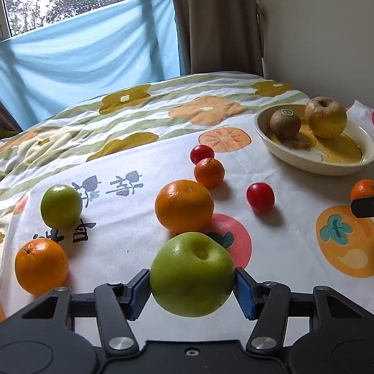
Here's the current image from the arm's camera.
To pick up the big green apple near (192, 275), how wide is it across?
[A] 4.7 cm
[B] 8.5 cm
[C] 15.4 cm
A
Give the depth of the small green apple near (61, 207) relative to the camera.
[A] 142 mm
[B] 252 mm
B
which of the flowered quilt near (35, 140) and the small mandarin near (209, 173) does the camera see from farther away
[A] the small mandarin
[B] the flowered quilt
B
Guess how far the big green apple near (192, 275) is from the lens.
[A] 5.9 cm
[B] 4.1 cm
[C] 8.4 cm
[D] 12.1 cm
D
